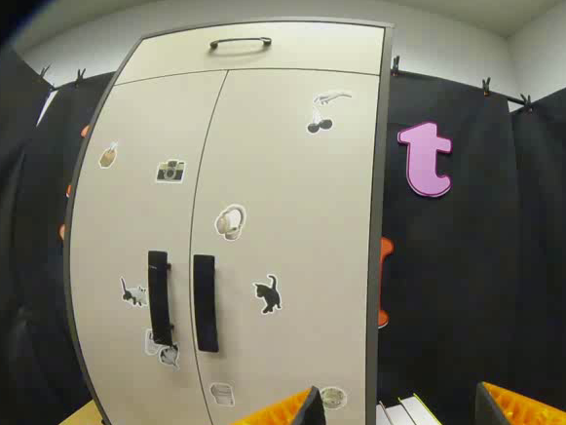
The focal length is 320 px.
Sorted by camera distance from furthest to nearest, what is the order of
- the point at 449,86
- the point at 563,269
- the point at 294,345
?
the point at 449,86 → the point at 563,269 → the point at 294,345

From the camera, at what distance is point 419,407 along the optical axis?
0.507m

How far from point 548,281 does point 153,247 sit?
1068mm

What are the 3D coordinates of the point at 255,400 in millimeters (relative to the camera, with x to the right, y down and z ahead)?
(-71, 330, 422)

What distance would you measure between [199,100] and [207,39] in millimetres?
175

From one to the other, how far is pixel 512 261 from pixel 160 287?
104.2 centimetres

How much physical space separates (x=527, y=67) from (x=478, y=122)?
4.073ft

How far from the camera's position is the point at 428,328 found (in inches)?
33.16

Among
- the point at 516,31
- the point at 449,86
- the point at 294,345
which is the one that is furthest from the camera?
the point at 516,31

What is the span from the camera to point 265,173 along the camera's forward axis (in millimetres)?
469

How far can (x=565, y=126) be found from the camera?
0.685 metres

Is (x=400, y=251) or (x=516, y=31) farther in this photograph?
(x=516, y=31)

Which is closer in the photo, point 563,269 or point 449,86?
point 563,269

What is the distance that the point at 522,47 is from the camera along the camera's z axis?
58.23 inches

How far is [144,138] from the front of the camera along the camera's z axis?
500 millimetres

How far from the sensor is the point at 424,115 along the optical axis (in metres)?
0.985

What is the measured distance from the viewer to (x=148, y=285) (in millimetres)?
416

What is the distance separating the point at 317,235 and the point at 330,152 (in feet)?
0.467

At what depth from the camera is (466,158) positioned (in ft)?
3.065

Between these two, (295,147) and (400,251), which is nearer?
(295,147)

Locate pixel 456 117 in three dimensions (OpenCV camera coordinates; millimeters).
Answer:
(597, -419, 970)

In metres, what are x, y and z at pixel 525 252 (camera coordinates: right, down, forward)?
(0.817, 0.143, 0.821)

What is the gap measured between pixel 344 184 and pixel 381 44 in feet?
1.074
